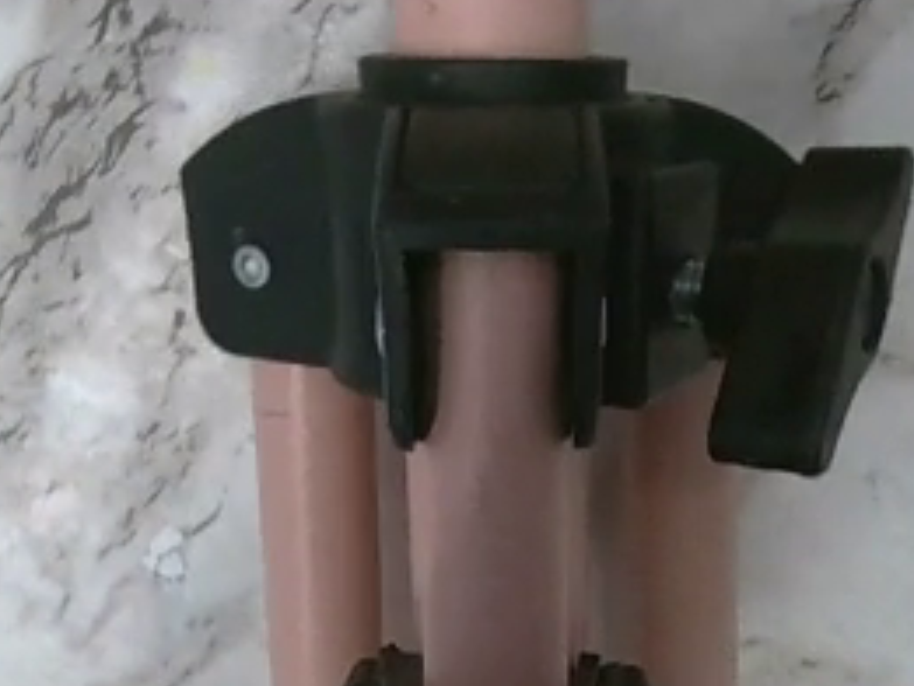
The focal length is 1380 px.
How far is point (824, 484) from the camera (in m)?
0.17
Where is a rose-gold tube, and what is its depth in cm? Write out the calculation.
Position in the image: (309, 421)
Edge pixels: (266, 568), (378, 562)
Span in pixels = √((378 − 266)² + (568 − 562)²) = 112 px
Actual span ≈ 1.4 cm
Depth = focal length × actual span / span in pixels = 1380 × 1.4 / 112 = 17.2 cm
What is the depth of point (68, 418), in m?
0.17
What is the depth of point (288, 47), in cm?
15.3
